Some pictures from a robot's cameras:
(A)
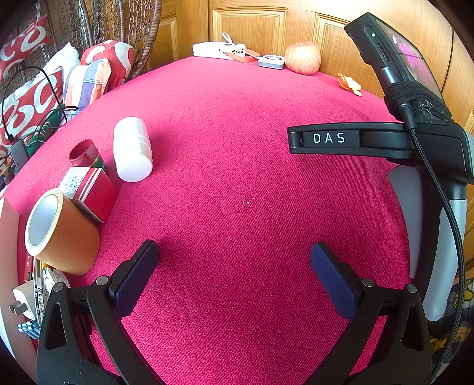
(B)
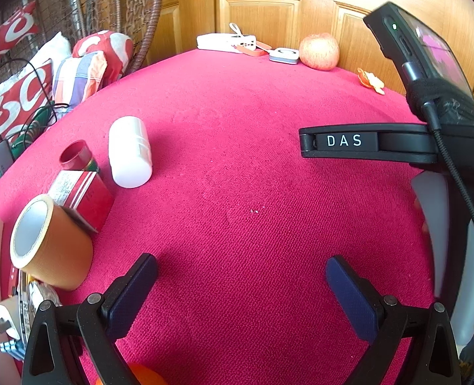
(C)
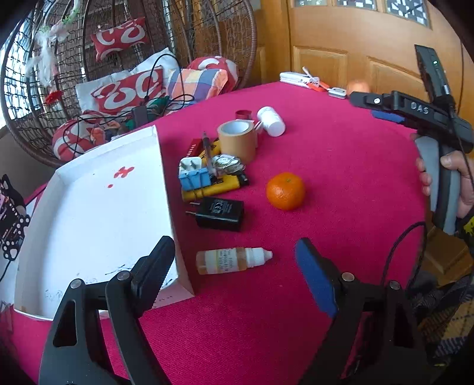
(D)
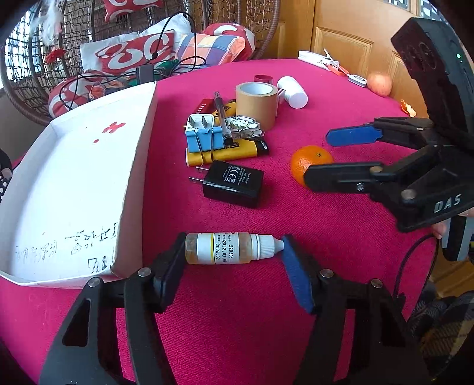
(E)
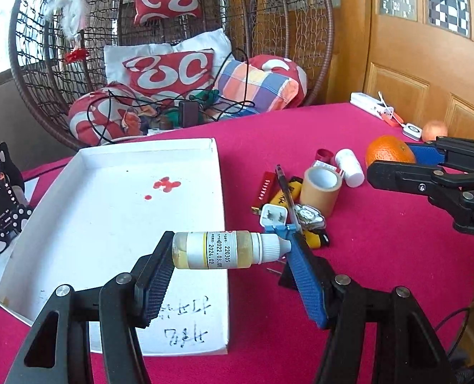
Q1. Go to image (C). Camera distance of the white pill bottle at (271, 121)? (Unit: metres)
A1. about 0.281 m

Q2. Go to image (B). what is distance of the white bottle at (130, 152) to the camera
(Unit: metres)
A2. about 0.131 m

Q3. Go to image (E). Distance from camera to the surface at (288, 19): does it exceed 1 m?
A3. no

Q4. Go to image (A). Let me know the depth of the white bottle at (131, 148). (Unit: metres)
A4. about 0.126 m

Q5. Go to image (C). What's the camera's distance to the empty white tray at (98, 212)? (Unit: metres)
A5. about 0.203 m

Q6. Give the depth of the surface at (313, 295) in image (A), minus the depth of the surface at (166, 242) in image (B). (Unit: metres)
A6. -0.028 m

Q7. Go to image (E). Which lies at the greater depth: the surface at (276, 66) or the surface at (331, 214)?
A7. the surface at (276, 66)

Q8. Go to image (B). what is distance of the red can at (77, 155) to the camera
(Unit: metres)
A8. about 0.121 m

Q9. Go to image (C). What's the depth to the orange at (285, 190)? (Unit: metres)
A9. about 0.171 m

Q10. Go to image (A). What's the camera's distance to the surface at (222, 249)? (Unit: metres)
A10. about 0.114 m

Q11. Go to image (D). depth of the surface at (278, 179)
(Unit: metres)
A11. about 0.161 m

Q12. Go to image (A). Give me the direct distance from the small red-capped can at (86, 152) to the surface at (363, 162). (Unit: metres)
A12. about 0.275 m

